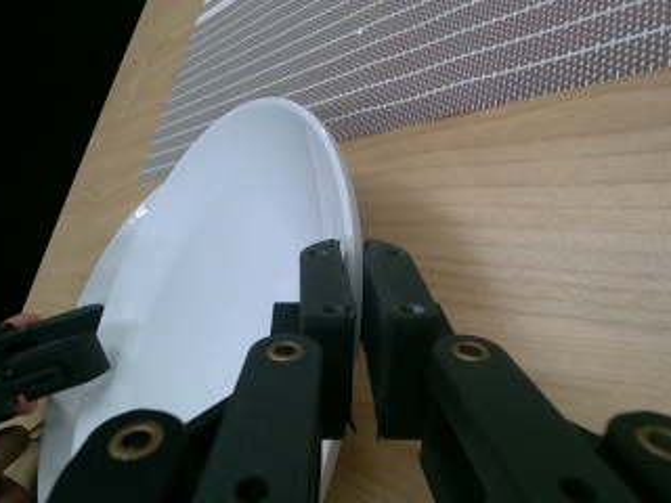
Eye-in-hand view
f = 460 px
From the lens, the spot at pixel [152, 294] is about 23 centimetres away.
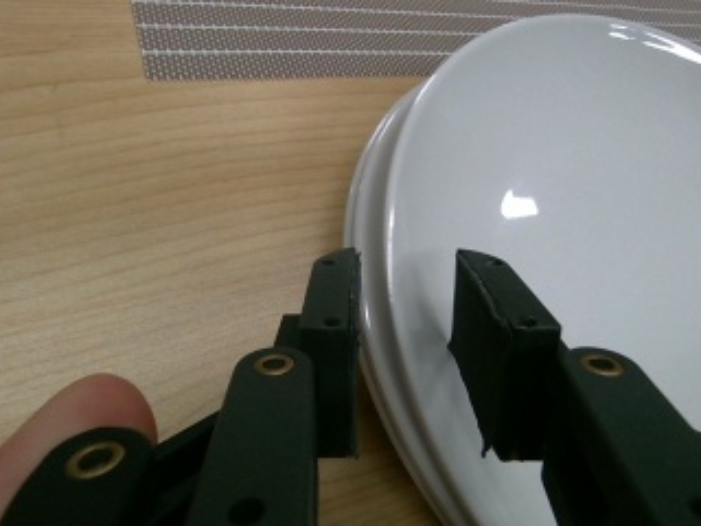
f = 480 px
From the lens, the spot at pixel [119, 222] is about 13 centimetres away.
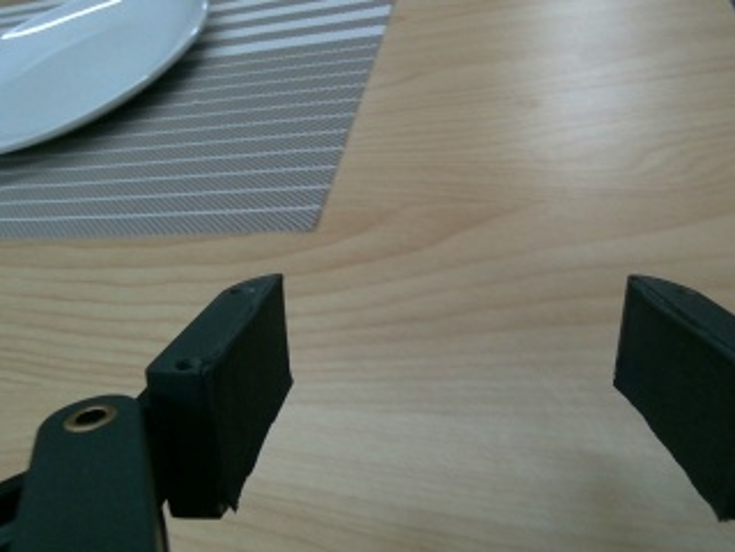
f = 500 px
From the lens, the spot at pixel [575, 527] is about 12 centimetres away.
